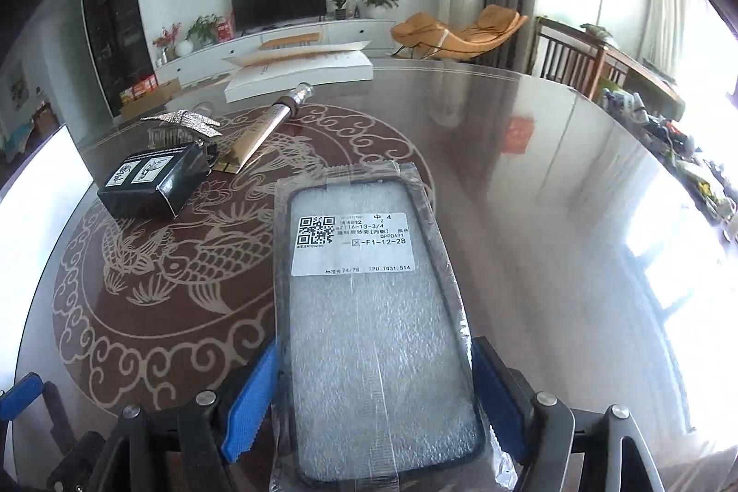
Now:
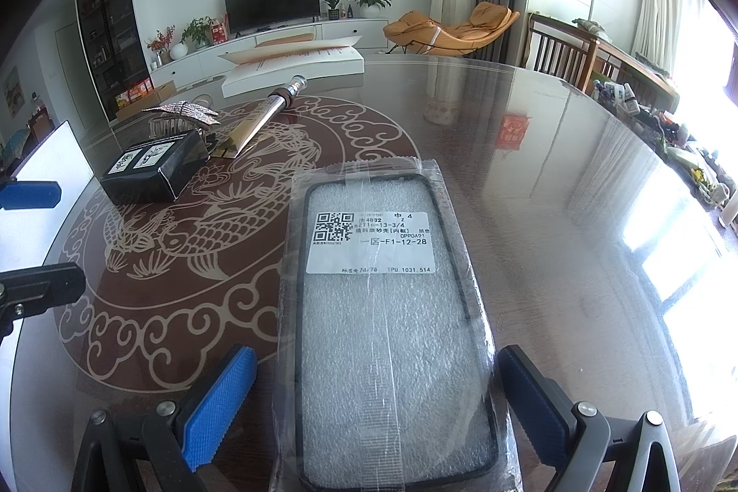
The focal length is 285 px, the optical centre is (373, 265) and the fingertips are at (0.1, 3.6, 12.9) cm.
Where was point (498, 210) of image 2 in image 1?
[502, 215]
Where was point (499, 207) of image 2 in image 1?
[503, 212]
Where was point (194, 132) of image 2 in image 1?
[194, 145]
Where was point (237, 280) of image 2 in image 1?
[241, 314]
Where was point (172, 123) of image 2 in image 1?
[171, 133]
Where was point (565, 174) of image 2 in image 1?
[569, 179]
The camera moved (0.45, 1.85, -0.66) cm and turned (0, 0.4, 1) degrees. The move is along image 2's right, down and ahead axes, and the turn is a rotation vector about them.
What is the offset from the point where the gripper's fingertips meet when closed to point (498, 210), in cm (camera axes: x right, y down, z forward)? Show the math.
Same point in image 1: (502, 215)
Lens distortion: small
Corrected for the turn = (502, 215) rotated by (0, -0.4, -1) degrees = (499, 213)
Disparity in y = 213 − 210 = 3 px, too small to triangulate
Depth by eye ≈ 17.2 cm
Right of the camera ≈ 8.2 cm
Down from the camera ≈ -3.6 cm
From the fingertips = (right, down, depth) − fingertips = (8.2, -3.6, 17.2) − (0.1, 3.6, 12.9) = (8.1, -7.2, 4.3) cm
Would closing now pinch that exact spot? no
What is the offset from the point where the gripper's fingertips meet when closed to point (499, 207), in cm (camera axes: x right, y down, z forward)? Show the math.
Same point in image 1: (503, 212)
Lens distortion: small
Corrected for the turn = (503, 212) rotated by (0, -0.4, -1) degrees = (500, 210)
Disparity in y = 210 − 207 = 3 px, too small to triangulate
Depth by eye ≈ 17.3 cm
Right of the camera ≈ 8.3 cm
Down from the camera ≈ -3.8 cm
From the fingertips = (right, down, depth) − fingertips = (8.3, -3.8, 17.3) − (0.1, 3.6, 12.9) = (8.2, -7.4, 4.4) cm
Would closing now pinch that exact spot? no
